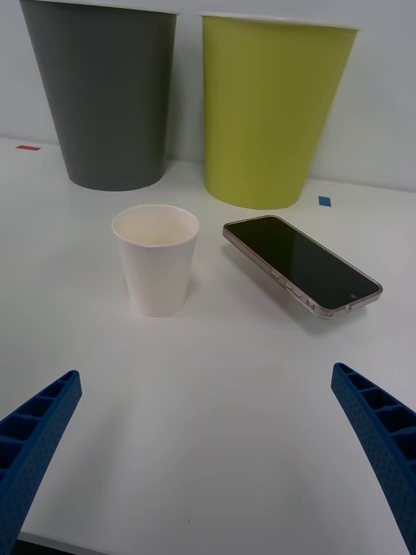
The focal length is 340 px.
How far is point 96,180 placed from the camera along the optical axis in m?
0.515

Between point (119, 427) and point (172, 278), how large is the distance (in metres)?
0.119

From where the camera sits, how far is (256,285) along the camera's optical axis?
0.359 meters

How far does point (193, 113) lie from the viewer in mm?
605

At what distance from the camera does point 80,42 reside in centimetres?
39.6

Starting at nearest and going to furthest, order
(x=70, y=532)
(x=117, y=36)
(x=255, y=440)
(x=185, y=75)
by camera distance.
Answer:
1. (x=70, y=532)
2. (x=255, y=440)
3. (x=117, y=36)
4. (x=185, y=75)

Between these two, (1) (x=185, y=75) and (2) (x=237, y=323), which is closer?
(2) (x=237, y=323)

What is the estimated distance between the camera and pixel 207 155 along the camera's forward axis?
0.520 metres

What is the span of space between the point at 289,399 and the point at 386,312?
15.9 centimetres

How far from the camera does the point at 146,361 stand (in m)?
0.269

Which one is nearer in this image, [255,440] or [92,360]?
[255,440]

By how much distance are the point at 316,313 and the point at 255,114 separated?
0.918 feet

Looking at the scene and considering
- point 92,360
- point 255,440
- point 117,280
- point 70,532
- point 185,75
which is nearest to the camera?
point 70,532

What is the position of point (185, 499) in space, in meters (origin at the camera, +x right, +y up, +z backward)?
(-0.012, -0.127, -0.192)

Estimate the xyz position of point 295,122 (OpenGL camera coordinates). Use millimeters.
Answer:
(114, 200, -435)

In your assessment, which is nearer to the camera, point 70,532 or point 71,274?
point 70,532

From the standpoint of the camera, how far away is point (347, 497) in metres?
0.200

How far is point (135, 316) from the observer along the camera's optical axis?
0.309 m

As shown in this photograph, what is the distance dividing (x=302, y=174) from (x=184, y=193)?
7.26 inches

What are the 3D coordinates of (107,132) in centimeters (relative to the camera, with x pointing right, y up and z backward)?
(-13.8, 20.3, -46.9)

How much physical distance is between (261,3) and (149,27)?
0.206 m

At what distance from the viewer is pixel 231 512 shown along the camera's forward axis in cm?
18.9

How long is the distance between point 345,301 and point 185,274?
0.139 meters
